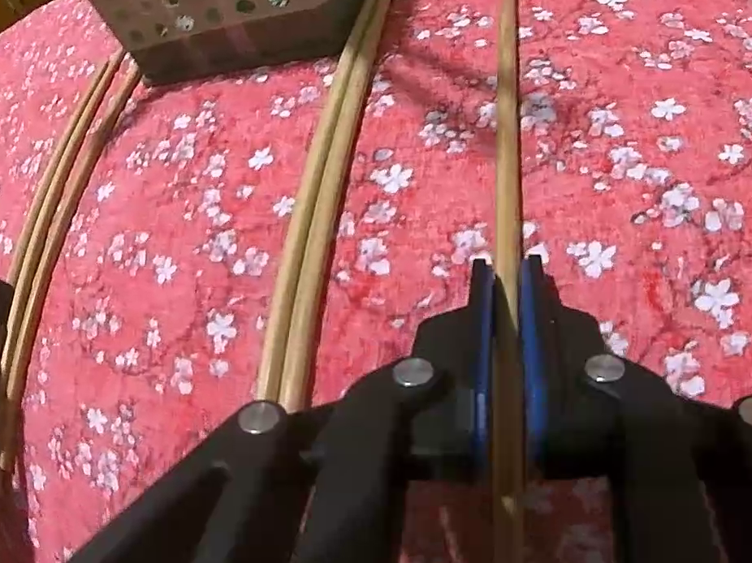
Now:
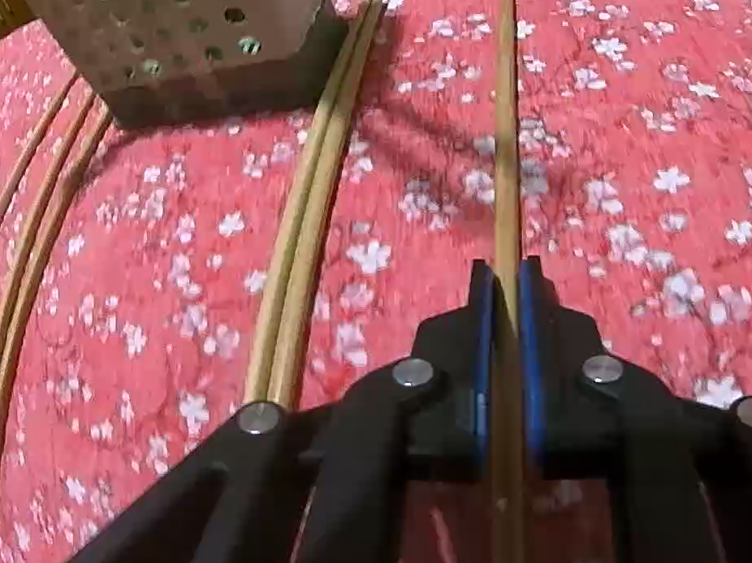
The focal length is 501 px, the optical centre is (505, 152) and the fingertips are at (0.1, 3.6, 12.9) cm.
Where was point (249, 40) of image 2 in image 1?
out of view
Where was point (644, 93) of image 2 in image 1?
[643, 37]
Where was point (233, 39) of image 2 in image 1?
out of view
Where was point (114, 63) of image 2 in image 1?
[146, 21]
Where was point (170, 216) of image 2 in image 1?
[201, 156]
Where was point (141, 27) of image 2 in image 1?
out of view
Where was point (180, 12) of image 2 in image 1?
out of view
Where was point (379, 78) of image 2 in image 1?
[399, 28]
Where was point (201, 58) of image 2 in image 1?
[233, 11]
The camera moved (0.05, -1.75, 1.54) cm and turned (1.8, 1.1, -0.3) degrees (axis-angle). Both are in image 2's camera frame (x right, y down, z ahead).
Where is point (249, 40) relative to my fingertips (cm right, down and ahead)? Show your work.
Match in image 1: out of view, so can't triangulate
Depth ~ 16.6 cm
Right of the camera ~ -9.6 cm
Down from the camera ~ -4.2 cm
Offset = (right, down, depth) - fingertips = (-9.6, -4.2, 16.6) - (0.1, 3.6, 12.9) = (-9.7, -7.8, 3.7) cm
Would closing now pinch that exact spot? no
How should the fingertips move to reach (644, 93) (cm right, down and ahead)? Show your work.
Match in image 1: (643, 37)
Lens distortion: too large to triangulate
Depth ~ 17.1 cm
Right of the camera ~ 4.9 cm
Down from the camera ~ -2.1 cm
Offset = (right, down, depth) - fingertips = (4.9, -2.1, 17.1) - (0.1, 3.6, 12.9) = (4.8, -5.7, 4.2) cm
Would closing now pinch that exact spot? no
